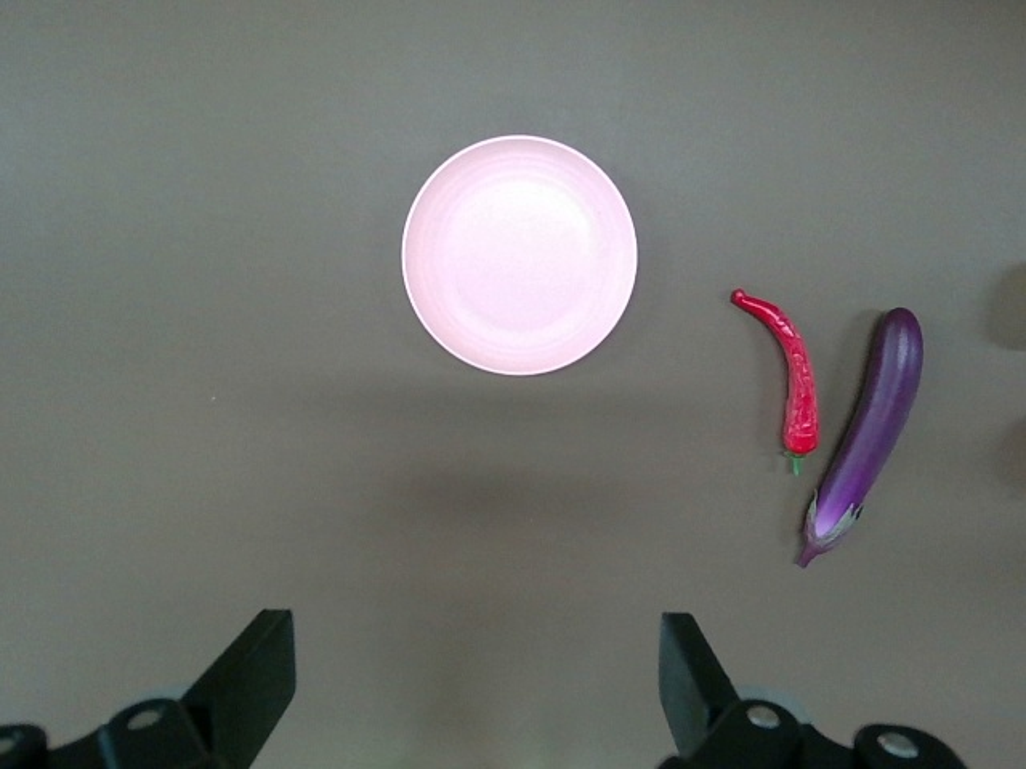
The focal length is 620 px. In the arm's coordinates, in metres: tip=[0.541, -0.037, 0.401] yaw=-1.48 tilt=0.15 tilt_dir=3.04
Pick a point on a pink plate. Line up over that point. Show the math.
Pink plate: at (518, 239)
Where the gripper would land: (518, 360)
Offset right in the picture: about 0.001 m
Offset up in the picture: about 0.103 m
Picture right, in the arm's axes = (cos(yaw), sin(yaw)) = (cos(-1.48), sin(-1.48)) = (0.091, -0.996)
Picture up, in the arm's axes = (-sin(yaw), cos(yaw)) = (0.996, 0.091)
Move = offset right * picture right + offset up * picture up = 0.001 * (0.091, -0.996) + 0.103 * (0.996, 0.091) = (0.103, 0.008) m
New position = tip + move = (0.541, -0.037) + (0.103, 0.008) = (0.644, -0.029) m
Distance to move = sqrt(0.103^2 + 0.008^2) = 0.103 m
Lined up before moving (within 0.02 m)? 0.103 >= 0.02, so no
